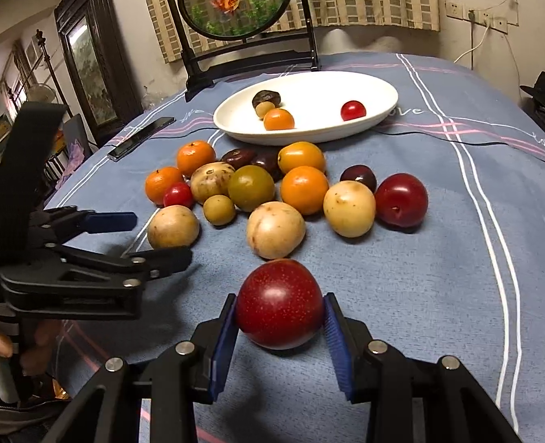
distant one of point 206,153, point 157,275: Point 206,153
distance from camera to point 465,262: 12.8 cm
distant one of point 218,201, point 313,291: Point 218,201
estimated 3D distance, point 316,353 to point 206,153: 22.6 cm
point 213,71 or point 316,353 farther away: Point 213,71
